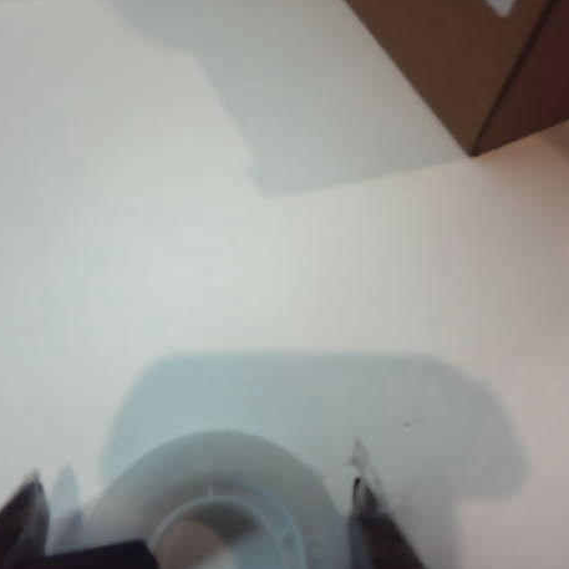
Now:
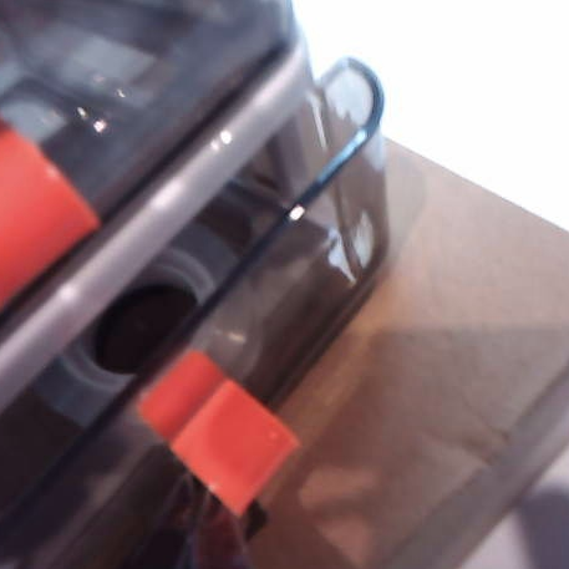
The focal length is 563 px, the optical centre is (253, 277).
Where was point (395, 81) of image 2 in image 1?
out of view
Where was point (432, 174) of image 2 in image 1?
out of view
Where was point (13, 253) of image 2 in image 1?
out of view
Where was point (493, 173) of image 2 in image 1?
out of view
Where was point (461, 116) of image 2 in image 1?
out of view
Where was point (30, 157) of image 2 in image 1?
out of view
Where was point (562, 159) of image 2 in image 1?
out of view
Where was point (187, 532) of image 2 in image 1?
on the gripper
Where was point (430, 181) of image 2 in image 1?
out of view
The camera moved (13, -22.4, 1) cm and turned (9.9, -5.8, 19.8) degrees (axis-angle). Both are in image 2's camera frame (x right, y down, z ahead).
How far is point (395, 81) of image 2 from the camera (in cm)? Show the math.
Same point in image 1: out of view, so can't triangulate
Depth by eye ≈ 31.1 cm
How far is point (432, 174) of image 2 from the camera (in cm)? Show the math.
Same point in image 1: out of view, so can't triangulate
Depth by eye ≈ 15.0 cm
